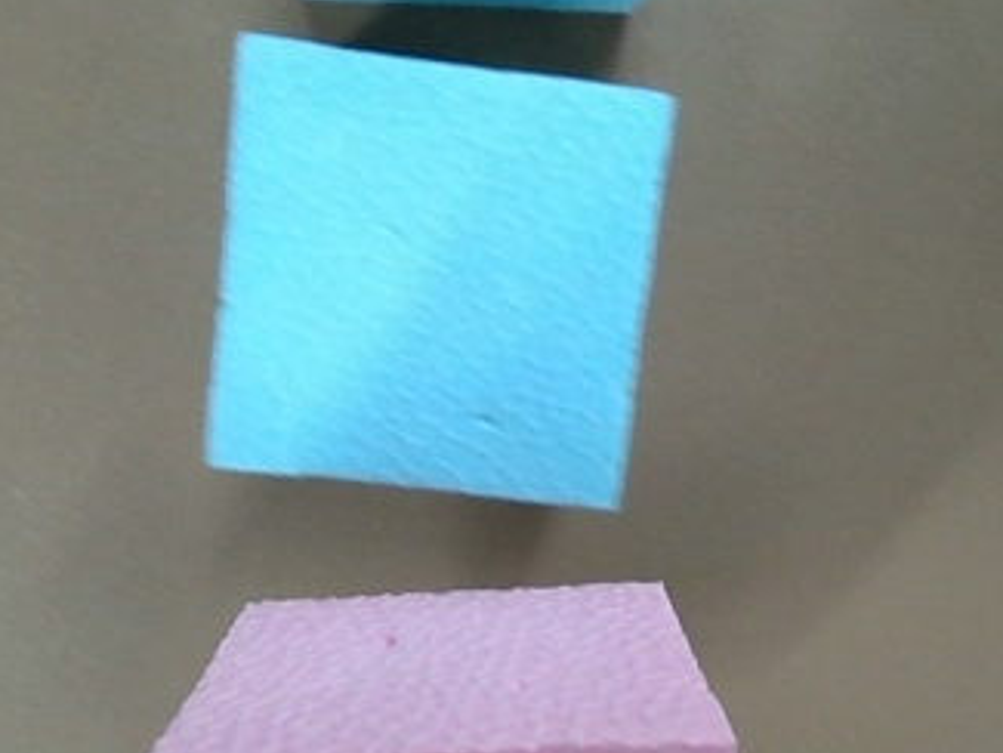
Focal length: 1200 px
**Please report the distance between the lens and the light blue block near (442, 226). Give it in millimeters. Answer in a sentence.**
The light blue block near (442, 226) is at a depth of 163 millimeters.

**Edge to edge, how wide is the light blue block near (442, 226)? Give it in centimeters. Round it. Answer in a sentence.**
Width-wise, the light blue block near (442, 226) comes in at 6 centimeters.

